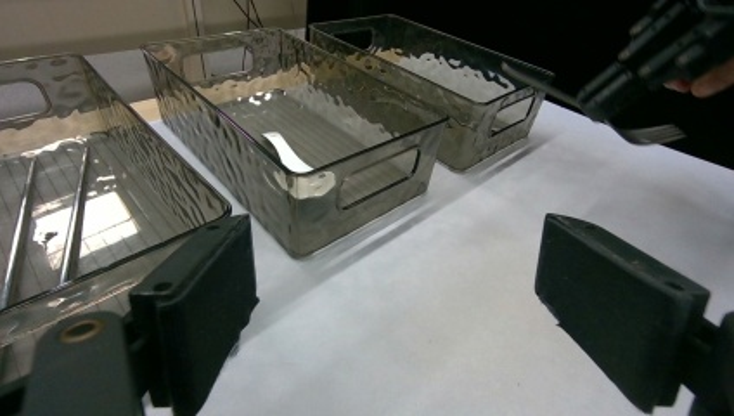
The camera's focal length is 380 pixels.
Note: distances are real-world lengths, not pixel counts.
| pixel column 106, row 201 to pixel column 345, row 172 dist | 20 centimeters. |
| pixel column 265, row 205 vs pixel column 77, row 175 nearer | Pixel column 265, row 205. |
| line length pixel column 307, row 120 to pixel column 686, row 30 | 34 centimeters. |
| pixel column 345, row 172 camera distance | 25 centimeters. |
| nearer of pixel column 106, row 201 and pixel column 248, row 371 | Pixel column 248, row 371. |
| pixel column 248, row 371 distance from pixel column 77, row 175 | 24 centimeters. |
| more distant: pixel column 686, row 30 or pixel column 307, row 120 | Pixel column 307, row 120. |
